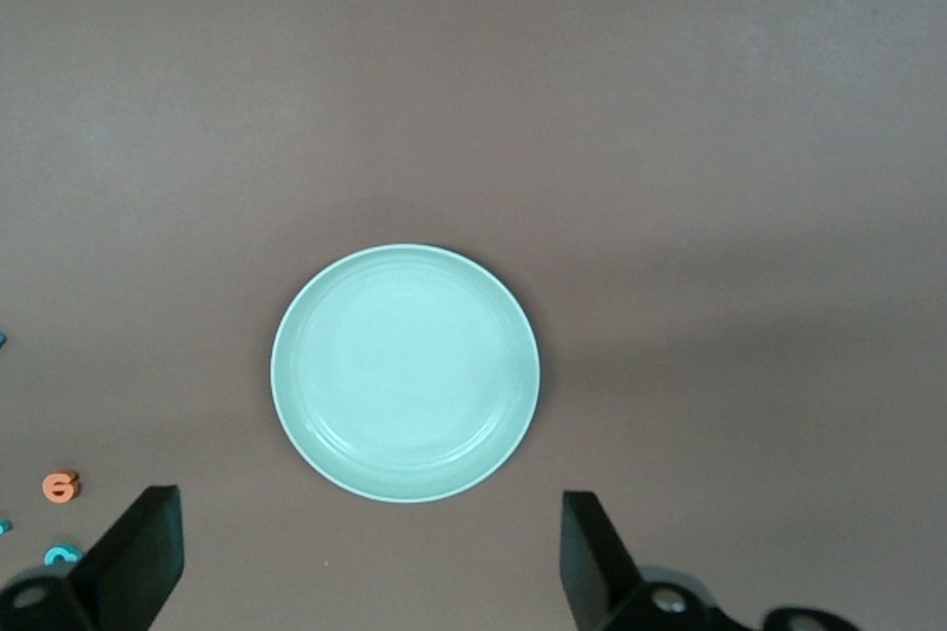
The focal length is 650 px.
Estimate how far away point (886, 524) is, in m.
0.510
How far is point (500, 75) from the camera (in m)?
0.468
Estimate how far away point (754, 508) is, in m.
0.511
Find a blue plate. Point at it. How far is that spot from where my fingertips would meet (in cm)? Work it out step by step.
Where the fingertips would meet: pixel (377, 504), depth ≈ 16.4 cm
Blue plate: pixel (406, 351), depth ≈ 49.8 cm
Ahead = object depth − fingertip depth = 49.8 − 16.4 = 33.4 cm
Right of the fingertips ≈ 0.1 cm
Down from the fingertips ≈ 0.3 cm
Total distance = √(ahead² + right² + down²) = √(33.4² + 0.1² + 0.3²) = 33.4 cm
